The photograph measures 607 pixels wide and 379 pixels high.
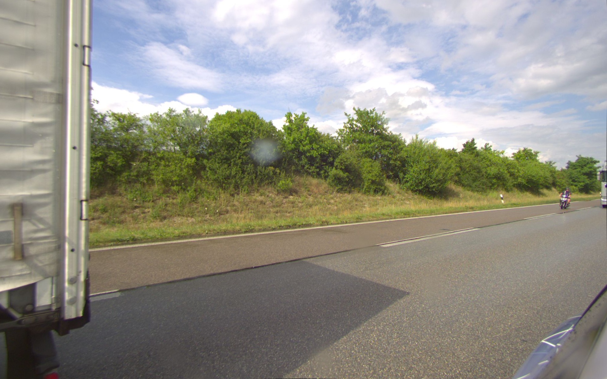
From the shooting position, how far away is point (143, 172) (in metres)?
15.9

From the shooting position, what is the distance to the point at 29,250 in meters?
6.86

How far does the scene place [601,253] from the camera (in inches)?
284

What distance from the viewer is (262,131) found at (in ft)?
66.1

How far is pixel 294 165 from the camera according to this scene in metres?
23.3

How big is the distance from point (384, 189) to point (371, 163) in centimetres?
252

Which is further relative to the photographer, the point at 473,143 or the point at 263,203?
the point at 473,143

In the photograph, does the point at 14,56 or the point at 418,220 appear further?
the point at 418,220

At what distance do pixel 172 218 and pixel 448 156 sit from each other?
27.6 meters

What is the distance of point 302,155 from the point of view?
2324 centimetres

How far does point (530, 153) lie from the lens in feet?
195

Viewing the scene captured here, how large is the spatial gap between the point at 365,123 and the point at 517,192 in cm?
3045

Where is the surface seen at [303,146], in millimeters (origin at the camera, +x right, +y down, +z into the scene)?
(333, -2993, 24496)

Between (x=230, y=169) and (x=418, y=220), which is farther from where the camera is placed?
(x=230, y=169)

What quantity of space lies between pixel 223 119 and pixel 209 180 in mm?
4301

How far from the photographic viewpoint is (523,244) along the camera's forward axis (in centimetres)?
837

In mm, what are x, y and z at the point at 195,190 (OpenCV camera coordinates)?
(-5532, 233, 16648)

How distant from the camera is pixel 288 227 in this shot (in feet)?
37.5

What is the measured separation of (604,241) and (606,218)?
9.17 m

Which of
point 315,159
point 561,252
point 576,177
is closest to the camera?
point 561,252

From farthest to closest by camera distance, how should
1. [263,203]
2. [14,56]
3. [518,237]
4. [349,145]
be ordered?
[349,145] → [263,203] → [518,237] → [14,56]

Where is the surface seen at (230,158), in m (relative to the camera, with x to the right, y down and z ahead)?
(-4.13, -1.60, 18.76)

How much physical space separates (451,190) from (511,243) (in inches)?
1115
